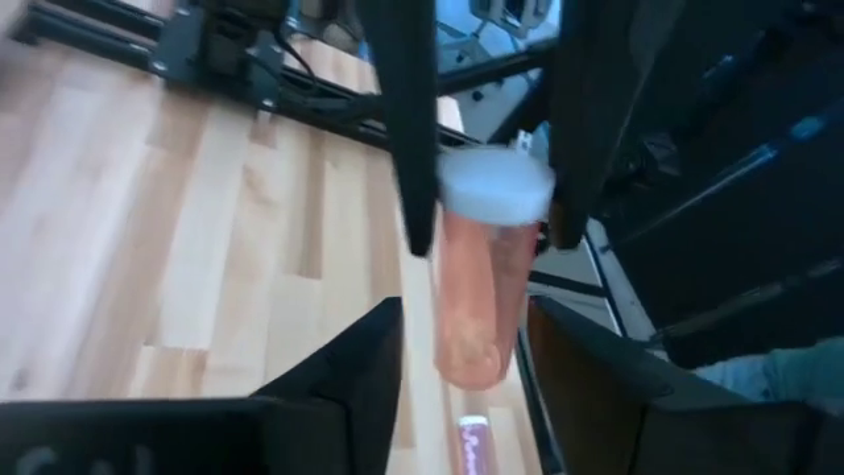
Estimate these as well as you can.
> Find the gripper displacement, left-right and up-down in the camera view, that aligns it with the pink medicine bottle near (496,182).
Right by 0.4 centimetres; up by 3.8 centimetres.
> How far is the pink medicine bottle from where the picture was taken?
8.4 centimetres.
